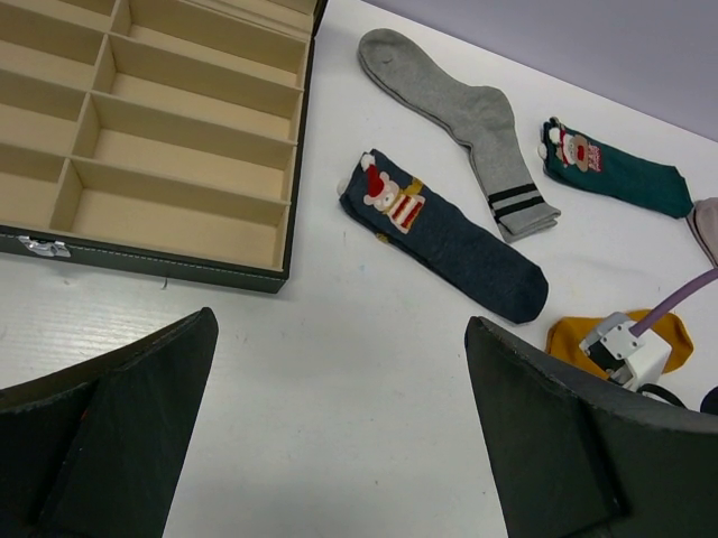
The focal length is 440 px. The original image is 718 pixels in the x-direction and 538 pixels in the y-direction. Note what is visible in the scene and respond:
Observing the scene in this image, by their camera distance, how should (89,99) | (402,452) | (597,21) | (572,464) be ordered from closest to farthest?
(572,464) → (89,99) → (402,452) → (597,21)

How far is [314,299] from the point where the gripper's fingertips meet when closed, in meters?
0.251

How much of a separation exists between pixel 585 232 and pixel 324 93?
0.363 meters

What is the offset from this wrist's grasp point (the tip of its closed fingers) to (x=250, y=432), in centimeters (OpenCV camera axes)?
(-7.9, 11.0, 19.8)

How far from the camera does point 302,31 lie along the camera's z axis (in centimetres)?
41.6

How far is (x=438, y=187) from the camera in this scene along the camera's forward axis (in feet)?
1.597

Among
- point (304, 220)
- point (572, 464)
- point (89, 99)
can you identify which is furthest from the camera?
point (304, 220)

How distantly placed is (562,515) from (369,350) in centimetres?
32.6

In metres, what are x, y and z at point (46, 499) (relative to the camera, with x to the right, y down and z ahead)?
(-0.051, 0.037, 0.071)

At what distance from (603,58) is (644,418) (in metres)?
0.684

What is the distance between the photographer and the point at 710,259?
631 millimetres

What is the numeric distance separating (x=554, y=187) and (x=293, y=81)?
346mm

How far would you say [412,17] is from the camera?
0.553 m

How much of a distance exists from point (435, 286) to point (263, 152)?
212mm

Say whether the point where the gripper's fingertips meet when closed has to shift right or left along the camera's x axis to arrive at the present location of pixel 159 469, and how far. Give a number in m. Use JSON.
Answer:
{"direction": "left", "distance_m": 0.044}

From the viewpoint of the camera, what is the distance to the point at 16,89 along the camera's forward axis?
334mm

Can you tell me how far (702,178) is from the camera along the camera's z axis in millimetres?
687

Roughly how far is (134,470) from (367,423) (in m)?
0.305

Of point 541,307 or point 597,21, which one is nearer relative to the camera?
point 541,307

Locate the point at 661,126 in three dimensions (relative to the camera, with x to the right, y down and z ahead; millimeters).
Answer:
(482, -231, 688)

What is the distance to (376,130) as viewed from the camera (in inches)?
18.82

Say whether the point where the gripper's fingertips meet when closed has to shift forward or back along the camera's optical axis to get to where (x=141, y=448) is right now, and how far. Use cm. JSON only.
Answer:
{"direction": "back", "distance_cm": 4.9}

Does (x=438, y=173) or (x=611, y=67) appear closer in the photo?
(x=438, y=173)

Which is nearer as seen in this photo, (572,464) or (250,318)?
(572,464)

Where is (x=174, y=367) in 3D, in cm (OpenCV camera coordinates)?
(-4.9, 2.5, 11.6)

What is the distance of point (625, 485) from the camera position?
0.061 m

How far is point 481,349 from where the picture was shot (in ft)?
0.436
